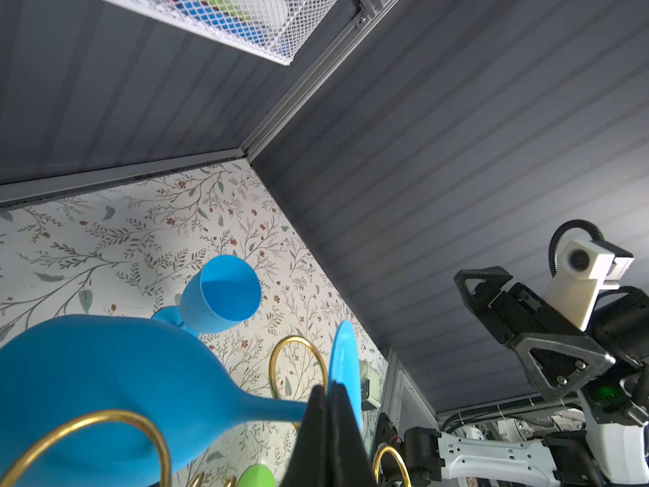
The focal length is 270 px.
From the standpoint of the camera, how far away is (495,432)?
822 mm

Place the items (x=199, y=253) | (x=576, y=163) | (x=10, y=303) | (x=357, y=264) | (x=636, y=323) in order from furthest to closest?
(x=357, y=264), (x=576, y=163), (x=199, y=253), (x=10, y=303), (x=636, y=323)

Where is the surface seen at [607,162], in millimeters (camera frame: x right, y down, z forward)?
(564, -150, 537)

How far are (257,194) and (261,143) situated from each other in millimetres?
159

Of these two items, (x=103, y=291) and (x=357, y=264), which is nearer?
(x=103, y=291)

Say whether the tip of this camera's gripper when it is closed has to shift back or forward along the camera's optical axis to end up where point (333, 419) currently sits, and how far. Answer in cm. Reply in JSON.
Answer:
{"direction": "back", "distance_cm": 1.9}

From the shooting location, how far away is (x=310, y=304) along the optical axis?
2.242 ft

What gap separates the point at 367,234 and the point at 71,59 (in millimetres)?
644

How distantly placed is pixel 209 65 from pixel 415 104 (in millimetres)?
438

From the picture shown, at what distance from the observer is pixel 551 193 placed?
23.15 inches

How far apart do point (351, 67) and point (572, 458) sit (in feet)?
2.752

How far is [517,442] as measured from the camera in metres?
0.521

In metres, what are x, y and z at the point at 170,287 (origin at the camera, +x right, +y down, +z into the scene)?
(-0.251, 0.067, 0.447)

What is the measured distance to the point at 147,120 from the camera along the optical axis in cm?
44.2

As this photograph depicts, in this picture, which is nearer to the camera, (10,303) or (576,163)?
(10,303)

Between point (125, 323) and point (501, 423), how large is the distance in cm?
101.6

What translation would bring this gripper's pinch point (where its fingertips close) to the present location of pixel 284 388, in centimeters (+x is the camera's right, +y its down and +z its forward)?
(-7.7, 20.7, 42.8)

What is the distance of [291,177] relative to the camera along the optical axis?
80.6 cm

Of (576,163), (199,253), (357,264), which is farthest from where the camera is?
(357,264)

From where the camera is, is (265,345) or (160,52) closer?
(160,52)

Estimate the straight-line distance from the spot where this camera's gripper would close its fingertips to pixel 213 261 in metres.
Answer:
0.287

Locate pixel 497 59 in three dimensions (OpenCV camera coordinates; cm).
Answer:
(34.9, -34.6, 54.5)

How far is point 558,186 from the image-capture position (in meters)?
0.580

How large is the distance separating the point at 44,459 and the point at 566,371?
372mm

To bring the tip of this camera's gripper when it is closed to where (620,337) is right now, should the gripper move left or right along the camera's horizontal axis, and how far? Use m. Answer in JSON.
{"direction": "right", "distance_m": 0.320}

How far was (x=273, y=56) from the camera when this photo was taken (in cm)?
26.4

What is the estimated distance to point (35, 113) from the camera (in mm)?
313
